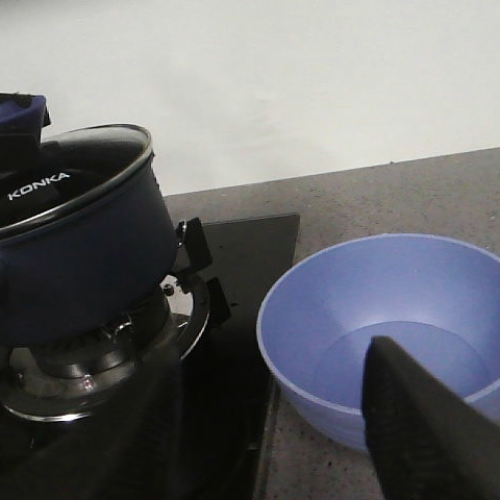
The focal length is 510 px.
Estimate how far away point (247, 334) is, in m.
0.396
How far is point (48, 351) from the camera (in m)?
0.373
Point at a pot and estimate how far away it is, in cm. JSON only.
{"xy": [53, 247], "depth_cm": 30.2}
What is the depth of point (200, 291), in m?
0.445
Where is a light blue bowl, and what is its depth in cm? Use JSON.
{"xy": [455, 306], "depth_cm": 33.9}
